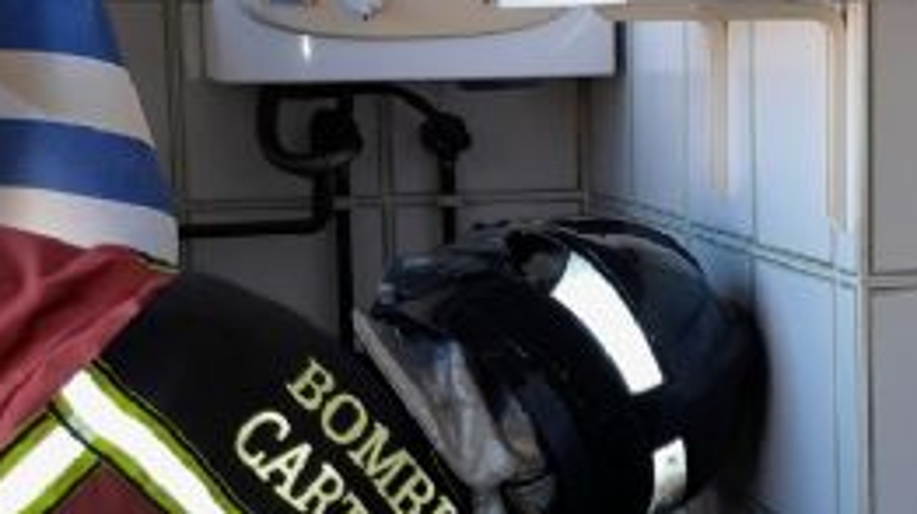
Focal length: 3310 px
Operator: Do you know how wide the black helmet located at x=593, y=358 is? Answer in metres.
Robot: 0.19 metres
